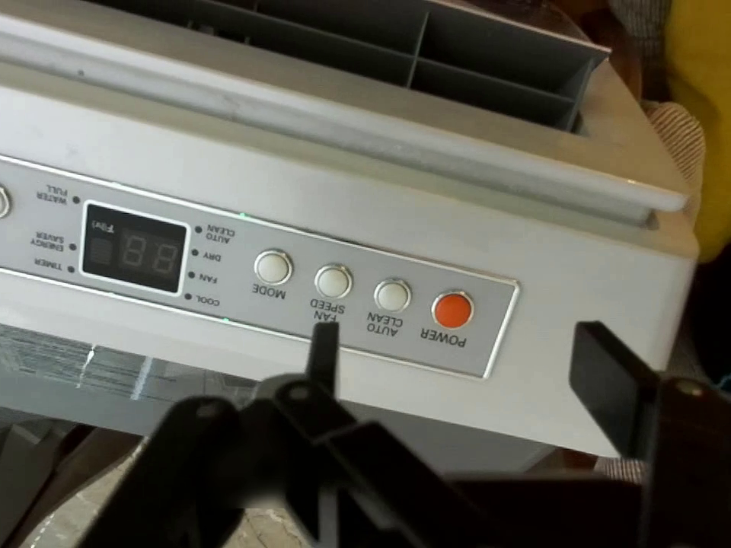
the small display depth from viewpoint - 8.9 inches
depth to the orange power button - 9.4 inches
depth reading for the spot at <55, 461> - 45.0 inches
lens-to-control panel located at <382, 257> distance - 9.0 inches
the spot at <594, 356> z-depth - 5.9 inches
